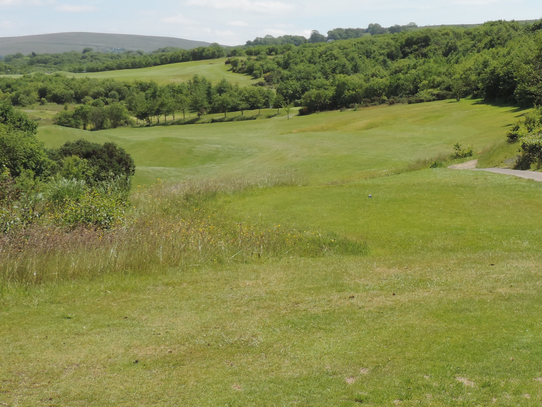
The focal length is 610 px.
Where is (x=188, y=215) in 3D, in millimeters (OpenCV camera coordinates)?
(-2835, 406, 21973)

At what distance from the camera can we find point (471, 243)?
53.7 ft

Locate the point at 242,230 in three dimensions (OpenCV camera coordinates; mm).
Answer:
(-720, 717, 16632)

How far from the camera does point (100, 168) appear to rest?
6771cm

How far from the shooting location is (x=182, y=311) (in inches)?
406

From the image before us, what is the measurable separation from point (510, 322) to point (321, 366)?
3.27 meters

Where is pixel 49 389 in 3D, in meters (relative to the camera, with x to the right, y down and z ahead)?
(-2.44, 2.07, 7.25)

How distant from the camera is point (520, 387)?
6726 millimetres

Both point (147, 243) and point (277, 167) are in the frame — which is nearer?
point (147, 243)

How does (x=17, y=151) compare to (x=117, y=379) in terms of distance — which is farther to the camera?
(x=17, y=151)

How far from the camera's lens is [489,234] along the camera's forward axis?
1720cm

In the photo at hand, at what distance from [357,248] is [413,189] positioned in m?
9.62

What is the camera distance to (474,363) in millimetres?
7483

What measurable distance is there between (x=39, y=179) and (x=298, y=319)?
3957 centimetres

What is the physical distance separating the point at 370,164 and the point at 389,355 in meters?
47.6

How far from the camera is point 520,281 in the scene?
1141cm

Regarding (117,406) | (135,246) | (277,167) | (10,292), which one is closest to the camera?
(117,406)

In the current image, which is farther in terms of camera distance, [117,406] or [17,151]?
[17,151]

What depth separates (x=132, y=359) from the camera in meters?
8.17

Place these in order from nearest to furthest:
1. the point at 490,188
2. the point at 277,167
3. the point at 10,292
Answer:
1. the point at 10,292
2. the point at 490,188
3. the point at 277,167

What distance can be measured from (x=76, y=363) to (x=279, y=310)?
3.38m

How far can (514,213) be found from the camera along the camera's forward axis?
20.0m

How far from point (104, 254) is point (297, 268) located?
4038 mm
